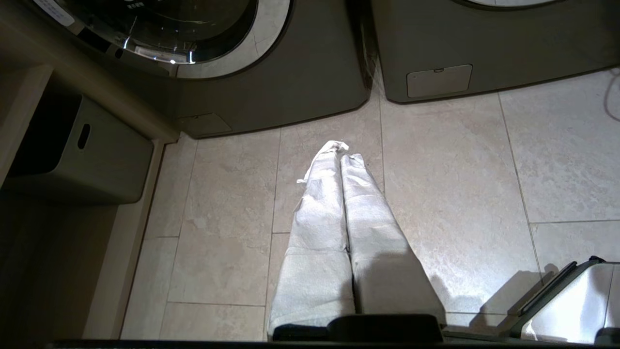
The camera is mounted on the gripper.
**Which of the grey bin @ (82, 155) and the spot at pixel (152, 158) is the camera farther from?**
the spot at pixel (152, 158)

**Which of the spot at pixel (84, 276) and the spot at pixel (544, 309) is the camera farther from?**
the spot at pixel (84, 276)

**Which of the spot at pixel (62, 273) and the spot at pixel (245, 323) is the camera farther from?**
the spot at pixel (62, 273)

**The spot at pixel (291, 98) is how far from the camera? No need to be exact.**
about 94 cm

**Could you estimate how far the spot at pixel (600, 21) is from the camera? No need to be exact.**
about 69 cm

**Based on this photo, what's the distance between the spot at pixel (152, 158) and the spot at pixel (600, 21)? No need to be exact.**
about 135 cm

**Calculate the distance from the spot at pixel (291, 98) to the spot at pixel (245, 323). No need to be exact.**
about 66 cm

